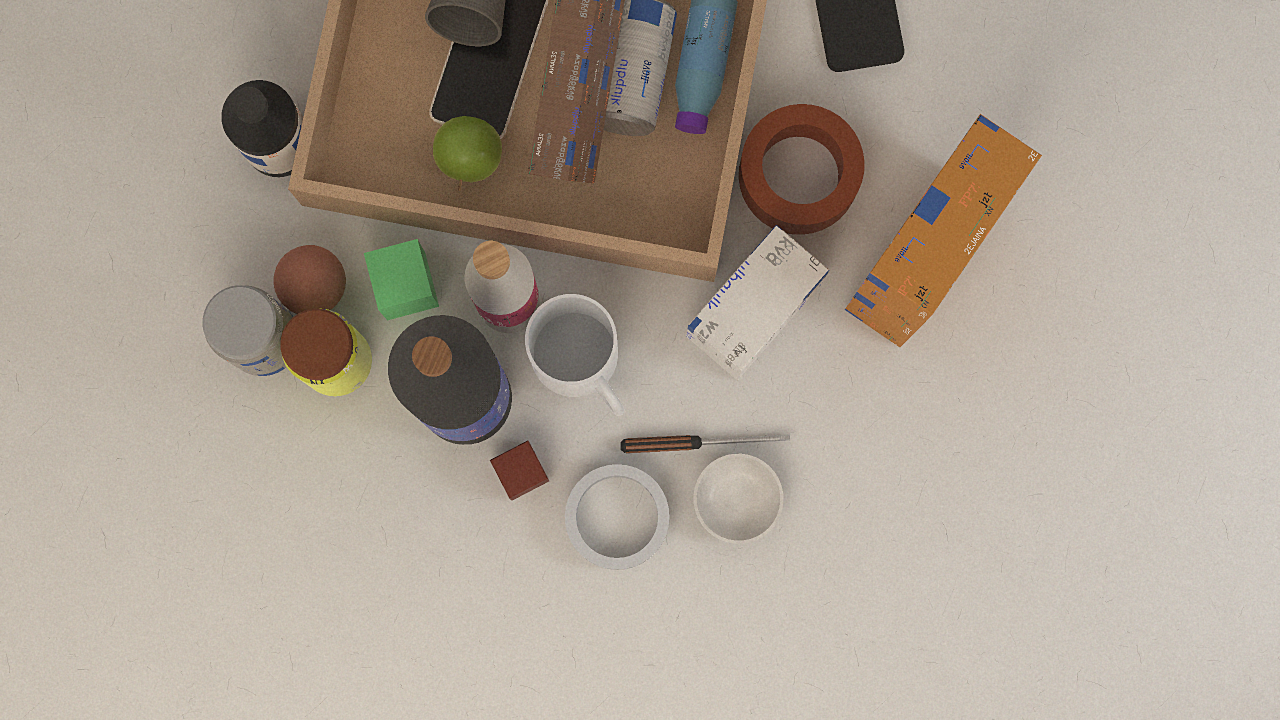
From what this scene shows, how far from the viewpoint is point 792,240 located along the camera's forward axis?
5.868ft

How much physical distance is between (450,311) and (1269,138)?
2.630ft

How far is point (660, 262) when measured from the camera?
5.943 ft

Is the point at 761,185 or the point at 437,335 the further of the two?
the point at 761,185

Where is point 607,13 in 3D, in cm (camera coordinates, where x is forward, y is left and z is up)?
(175.7, 2.9, 31.1)

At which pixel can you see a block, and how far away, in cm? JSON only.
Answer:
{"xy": [401, 279], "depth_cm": 179.5}

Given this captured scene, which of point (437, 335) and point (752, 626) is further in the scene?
point (752, 626)

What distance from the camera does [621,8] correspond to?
70.87 inches

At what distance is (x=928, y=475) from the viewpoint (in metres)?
1.839

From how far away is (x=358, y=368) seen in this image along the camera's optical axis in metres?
1.782

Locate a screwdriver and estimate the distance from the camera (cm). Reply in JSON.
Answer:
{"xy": [687, 442], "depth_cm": 182.9}

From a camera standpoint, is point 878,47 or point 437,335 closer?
point 437,335

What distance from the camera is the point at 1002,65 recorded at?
1.889 m

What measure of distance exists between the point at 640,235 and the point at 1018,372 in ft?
1.248

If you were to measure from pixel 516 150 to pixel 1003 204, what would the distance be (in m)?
0.482

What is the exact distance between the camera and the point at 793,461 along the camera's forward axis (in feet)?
6.037

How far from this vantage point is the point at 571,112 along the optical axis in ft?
5.669

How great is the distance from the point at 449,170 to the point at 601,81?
0.168 meters

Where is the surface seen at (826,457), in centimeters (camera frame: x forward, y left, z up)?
(184.1, -17.5, -9.2)
